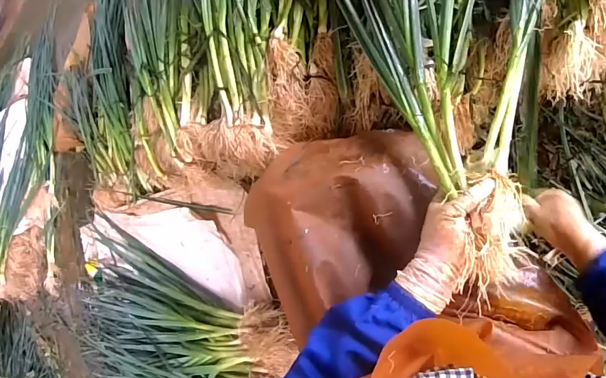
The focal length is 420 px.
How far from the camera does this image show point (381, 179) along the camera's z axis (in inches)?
19.63

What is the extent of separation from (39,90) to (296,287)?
160.1cm

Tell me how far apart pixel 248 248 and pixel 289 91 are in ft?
1.499

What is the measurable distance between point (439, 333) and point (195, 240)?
2.527ft

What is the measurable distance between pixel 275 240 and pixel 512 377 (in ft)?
1.128

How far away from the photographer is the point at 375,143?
54.3 centimetres

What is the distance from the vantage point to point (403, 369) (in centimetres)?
32.3

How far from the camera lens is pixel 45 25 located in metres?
1.638

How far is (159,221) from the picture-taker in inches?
40.47

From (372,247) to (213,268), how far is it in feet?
1.888

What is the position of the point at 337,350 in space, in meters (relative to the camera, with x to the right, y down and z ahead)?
(0.030, 0.167, 0.410)

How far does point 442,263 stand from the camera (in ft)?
1.352

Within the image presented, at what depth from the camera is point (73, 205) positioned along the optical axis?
137.8 cm

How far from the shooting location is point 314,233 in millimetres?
519

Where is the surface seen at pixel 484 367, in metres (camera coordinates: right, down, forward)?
(0.150, 0.160, 0.318)

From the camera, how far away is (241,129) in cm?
64.9

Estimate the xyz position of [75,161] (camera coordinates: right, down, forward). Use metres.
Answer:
(-0.851, -0.089, 1.374)
